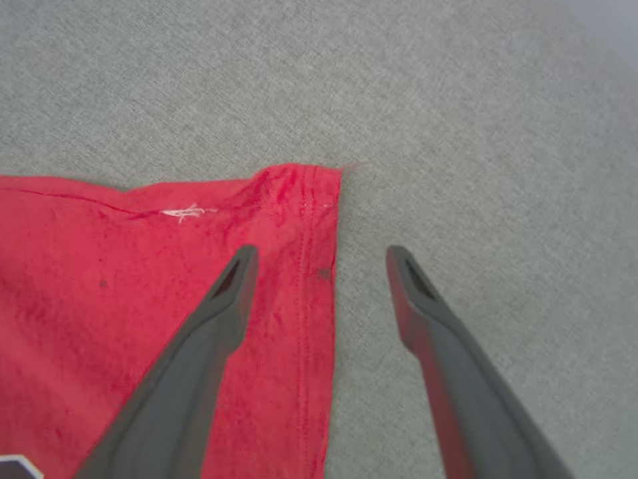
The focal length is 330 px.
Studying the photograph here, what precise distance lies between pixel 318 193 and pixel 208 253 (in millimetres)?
64

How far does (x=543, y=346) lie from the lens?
0.189 meters

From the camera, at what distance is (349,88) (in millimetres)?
172

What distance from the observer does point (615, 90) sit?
20.0 centimetres

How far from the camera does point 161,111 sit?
161 mm

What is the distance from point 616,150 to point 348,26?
0.602ft

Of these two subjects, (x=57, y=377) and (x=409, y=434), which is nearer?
(x=57, y=377)

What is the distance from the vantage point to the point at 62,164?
0.514 feet

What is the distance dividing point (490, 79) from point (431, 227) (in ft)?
0.309

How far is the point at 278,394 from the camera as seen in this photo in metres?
0.169

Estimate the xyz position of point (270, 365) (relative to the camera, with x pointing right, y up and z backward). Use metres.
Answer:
(-0.025, -0.065, -0.168)

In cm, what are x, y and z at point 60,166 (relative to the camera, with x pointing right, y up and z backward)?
(-12.8, 3.6, -15.7)

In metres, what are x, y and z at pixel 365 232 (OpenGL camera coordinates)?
(0.025, 0.004, -0.173)

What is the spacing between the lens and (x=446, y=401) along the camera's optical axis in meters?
0.064

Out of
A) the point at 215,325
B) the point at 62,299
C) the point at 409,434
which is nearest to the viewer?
the point at 215,325

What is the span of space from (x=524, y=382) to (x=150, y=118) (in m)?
0.253

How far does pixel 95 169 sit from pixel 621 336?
31.8 cm

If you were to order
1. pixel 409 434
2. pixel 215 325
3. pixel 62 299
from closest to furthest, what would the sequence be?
1. pixel 215 325
2. pixel 62 299
3. pixel 409 434

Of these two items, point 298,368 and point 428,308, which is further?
point 298,368

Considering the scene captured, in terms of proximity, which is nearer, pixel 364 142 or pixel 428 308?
pixel 428 308

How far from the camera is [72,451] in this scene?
0.153 metres

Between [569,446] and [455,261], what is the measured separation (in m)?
0.143

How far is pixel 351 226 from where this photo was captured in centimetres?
17.2
